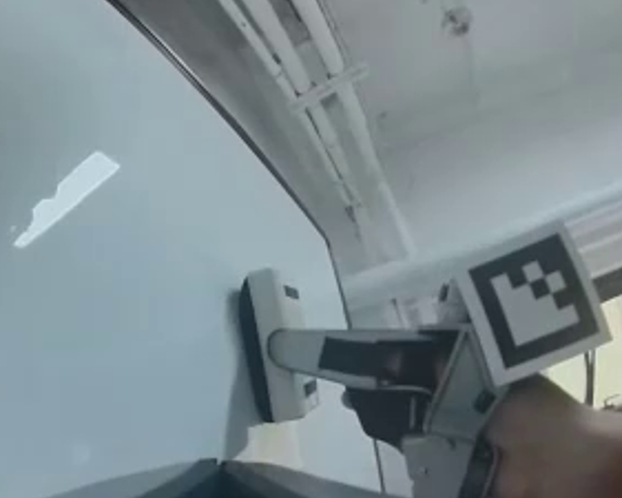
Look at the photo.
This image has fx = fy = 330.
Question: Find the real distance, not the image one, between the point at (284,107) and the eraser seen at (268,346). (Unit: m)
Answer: Approximately 2.342 m.

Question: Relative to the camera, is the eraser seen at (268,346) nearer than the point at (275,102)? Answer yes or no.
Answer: yes

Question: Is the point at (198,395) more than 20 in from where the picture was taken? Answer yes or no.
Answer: no

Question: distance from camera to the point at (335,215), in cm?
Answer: The camera is 275.2 cm from the point at (335,215).

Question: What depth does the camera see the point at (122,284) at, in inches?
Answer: That's 5.7 in.

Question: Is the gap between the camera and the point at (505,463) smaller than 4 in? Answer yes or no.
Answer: no

